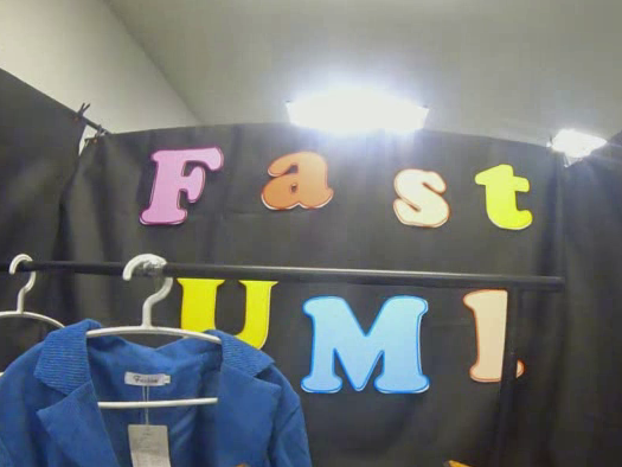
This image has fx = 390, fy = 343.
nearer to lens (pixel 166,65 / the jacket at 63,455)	jacket at 63,455
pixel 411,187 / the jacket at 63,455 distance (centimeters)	121
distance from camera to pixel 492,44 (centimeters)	210
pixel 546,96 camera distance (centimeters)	245
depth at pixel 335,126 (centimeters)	137
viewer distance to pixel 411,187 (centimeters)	123
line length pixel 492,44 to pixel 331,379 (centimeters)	256
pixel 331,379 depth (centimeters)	95
